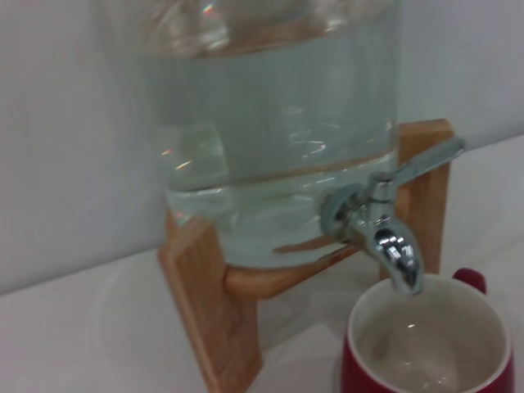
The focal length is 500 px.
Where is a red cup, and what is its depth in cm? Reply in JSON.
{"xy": [391, 352], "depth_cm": 32.5}
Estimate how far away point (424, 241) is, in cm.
35.2
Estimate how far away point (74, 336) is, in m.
0.402
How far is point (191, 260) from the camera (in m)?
0.260
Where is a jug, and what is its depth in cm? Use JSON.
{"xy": [268, 96], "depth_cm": 23.3}
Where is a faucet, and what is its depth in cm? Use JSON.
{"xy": [357, 213], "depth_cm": 25.5}
